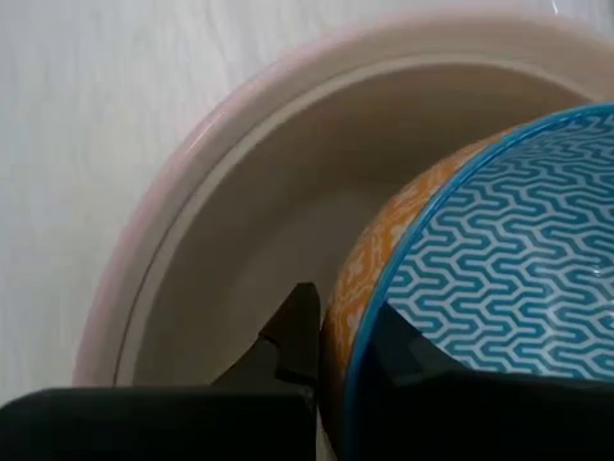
Depth check: which is nearer the camera, the spot at x=343, y=402 or the smaller bowl at x=532, y=243?
Answer:
spot at x=343, y=402
Please compare the spot at x=535, y=205 and the spot at x=136, y=187 and say which is nearer to the camera.
Answer:
spot at x=535, y=205
Please compute the straight-line distance between the smaller bowl at x=532, y=243 and the spot at x=198, y=87. Report lengths in mm.
Answer:
147
